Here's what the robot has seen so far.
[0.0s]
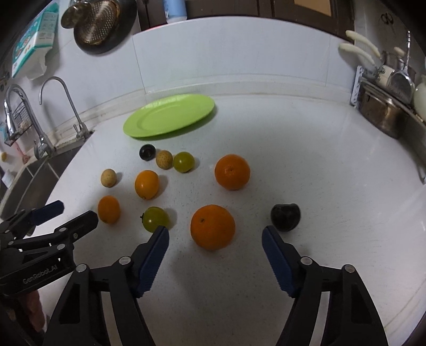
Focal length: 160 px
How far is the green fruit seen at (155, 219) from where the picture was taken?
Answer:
roughly 152 millimetres
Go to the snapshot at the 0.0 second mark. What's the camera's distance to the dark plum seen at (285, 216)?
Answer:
roughly 139 millimetres
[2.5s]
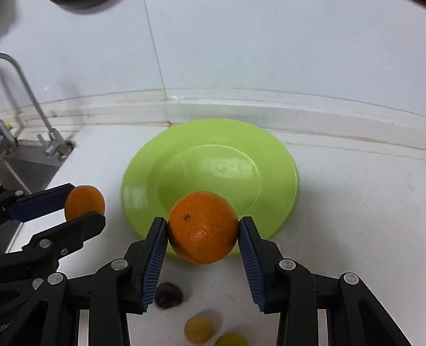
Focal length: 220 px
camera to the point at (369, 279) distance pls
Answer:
roughly 174 millimetres
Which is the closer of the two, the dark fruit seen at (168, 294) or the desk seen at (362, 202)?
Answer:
the dark fruit
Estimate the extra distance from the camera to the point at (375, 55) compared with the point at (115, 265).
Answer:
roughly 143 millimetres
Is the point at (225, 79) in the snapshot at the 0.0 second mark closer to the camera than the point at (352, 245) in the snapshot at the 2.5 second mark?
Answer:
no
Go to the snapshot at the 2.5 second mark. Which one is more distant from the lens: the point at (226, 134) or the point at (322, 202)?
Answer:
the point at (226, 134)
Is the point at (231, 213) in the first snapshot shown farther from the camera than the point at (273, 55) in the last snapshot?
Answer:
no
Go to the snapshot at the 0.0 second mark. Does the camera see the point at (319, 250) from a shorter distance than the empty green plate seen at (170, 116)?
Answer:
yes
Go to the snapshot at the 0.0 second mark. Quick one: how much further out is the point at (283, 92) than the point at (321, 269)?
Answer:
roughly 347 millimetres
